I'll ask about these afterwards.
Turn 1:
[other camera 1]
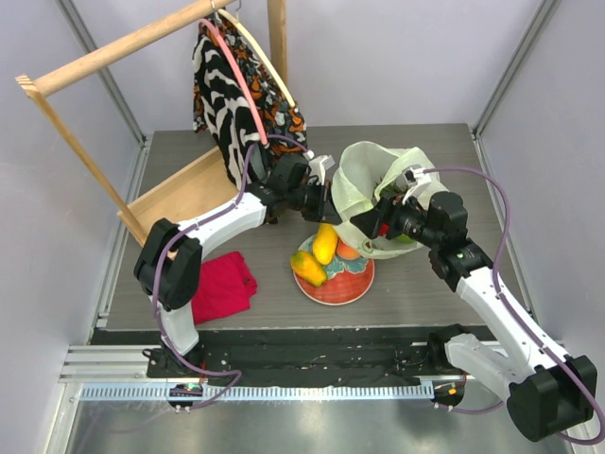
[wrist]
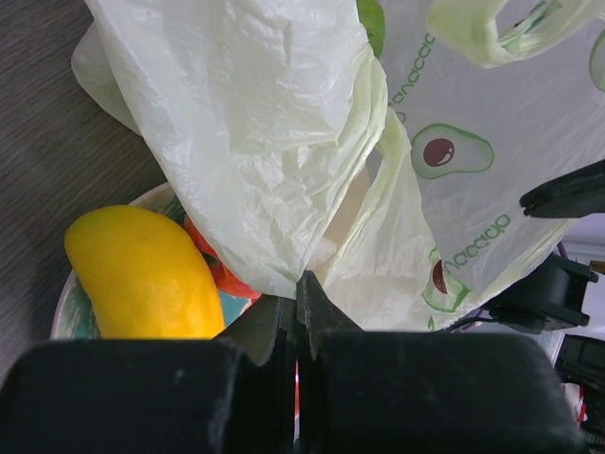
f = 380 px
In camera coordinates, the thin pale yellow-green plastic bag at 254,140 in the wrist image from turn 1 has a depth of 13.2 centimetres.
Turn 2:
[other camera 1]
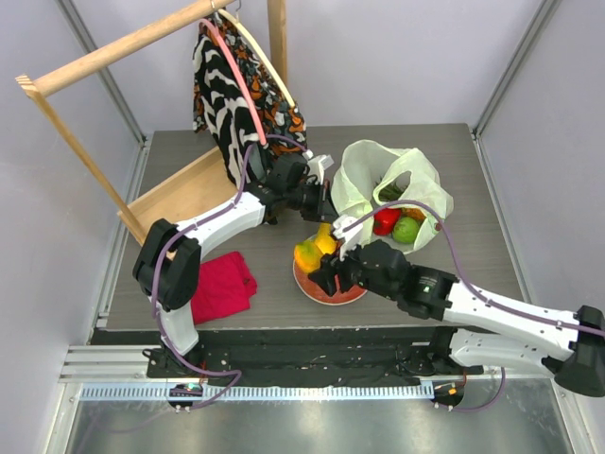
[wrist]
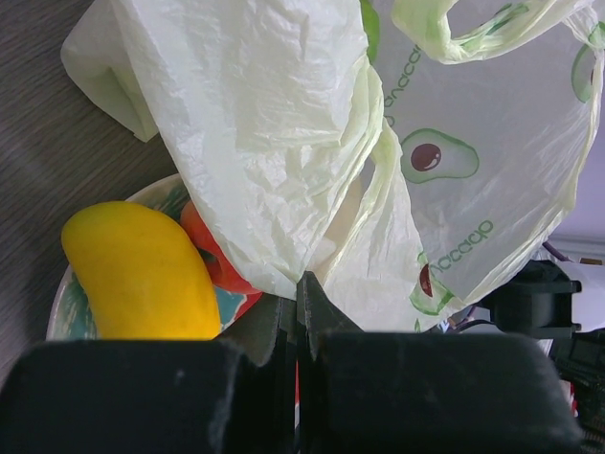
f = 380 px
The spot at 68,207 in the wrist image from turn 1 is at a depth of 21.5 centimetres.
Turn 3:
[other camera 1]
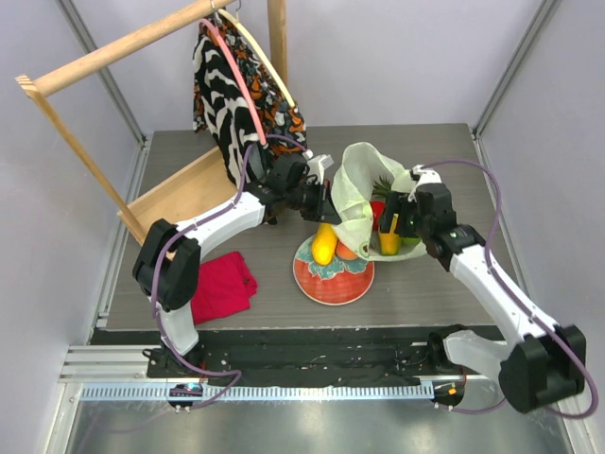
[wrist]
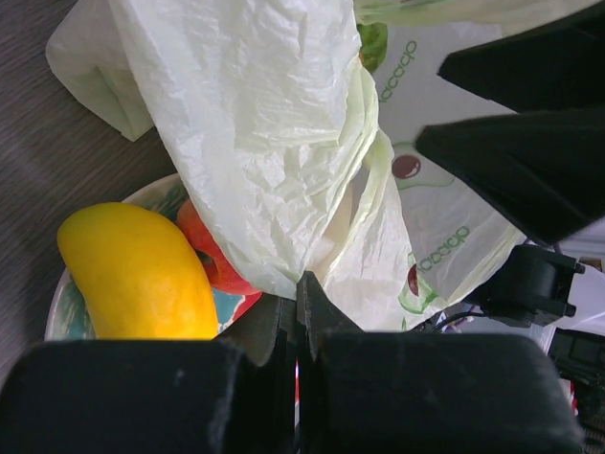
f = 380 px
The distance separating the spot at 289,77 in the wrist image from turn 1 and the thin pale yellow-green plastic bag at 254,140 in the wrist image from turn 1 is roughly 2.4 centimetres.
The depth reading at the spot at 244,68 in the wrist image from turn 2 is 11.6 centimetres.
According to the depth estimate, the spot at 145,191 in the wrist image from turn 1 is 24.3 centimetres from the camera.
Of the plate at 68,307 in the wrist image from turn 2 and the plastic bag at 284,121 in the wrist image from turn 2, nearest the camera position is the plastic bag.
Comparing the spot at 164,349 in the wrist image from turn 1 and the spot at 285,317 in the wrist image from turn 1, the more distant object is the spot at 285,317 in the wrist image from turn 1.
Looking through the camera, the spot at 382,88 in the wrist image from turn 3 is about 30.6 centimetres away.
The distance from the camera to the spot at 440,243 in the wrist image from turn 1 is 25.4 centimetres.
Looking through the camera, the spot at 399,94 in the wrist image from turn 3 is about 30.1 centimetres away.
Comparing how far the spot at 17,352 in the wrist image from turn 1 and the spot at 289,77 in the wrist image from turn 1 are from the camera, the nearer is the spot at 289,77 in the wrist image from turn 1.
